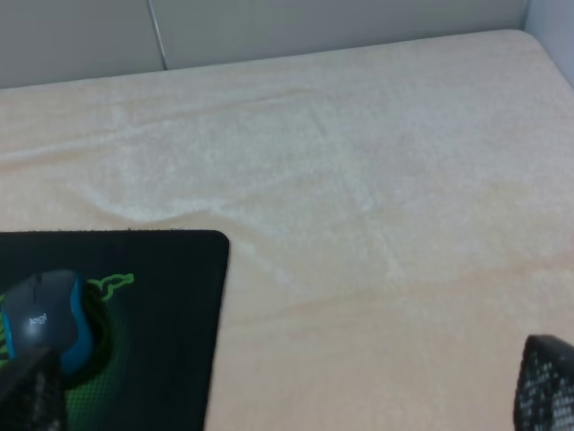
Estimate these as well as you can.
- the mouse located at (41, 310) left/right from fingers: Left by 157 mm
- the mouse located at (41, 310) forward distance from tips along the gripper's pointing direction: 255 mm
